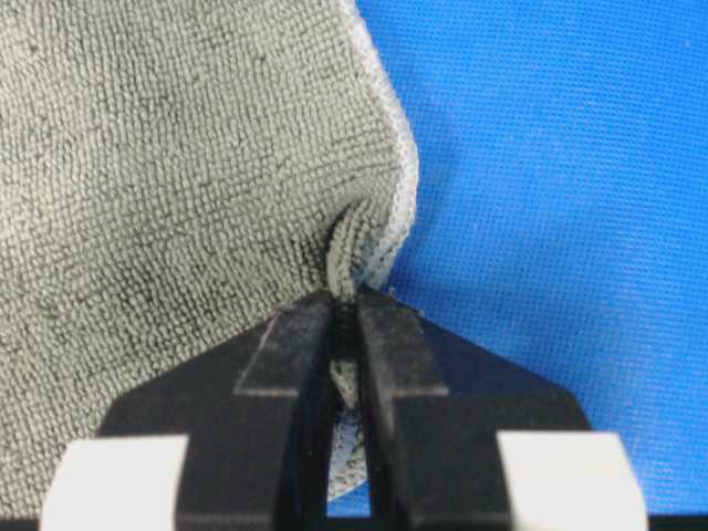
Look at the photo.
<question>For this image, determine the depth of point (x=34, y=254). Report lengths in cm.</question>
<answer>16.1 cm.</answer>
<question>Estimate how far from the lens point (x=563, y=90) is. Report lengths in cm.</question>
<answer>Looks like 15.0 cm.</answer>
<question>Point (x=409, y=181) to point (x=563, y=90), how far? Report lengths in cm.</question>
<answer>3.7 cm</answer>
